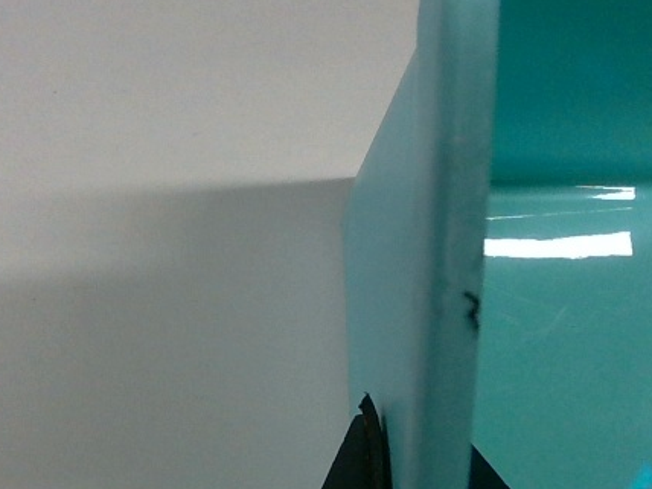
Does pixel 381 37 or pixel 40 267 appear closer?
pixel 40 267

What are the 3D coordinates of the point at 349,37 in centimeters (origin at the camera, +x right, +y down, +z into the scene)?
(0.6, -5.3, 16.4)

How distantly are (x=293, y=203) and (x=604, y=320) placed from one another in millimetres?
82

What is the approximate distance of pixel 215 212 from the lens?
0.15m

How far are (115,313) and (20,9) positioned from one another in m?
0.08

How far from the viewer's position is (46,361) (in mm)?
127

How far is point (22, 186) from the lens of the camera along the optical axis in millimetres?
147

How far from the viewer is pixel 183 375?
132 mm

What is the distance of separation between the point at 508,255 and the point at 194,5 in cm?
9.9

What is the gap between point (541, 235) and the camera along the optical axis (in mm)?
144

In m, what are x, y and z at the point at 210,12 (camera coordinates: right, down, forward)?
(-0.028, -0.057, 0.160)

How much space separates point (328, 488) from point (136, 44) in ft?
0.40

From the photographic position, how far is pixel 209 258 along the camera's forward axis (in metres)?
0.15

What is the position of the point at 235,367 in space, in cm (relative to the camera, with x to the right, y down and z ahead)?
(-2.0, 2.8, 13.8)

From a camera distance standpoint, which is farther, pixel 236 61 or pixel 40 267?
pixel 236 61

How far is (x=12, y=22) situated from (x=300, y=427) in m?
0.12

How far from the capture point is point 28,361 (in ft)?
0.41

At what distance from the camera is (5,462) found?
0.405ft

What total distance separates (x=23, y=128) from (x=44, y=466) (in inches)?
3.04

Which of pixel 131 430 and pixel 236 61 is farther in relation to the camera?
pixel 236 61

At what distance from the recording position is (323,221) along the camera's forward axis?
134mm
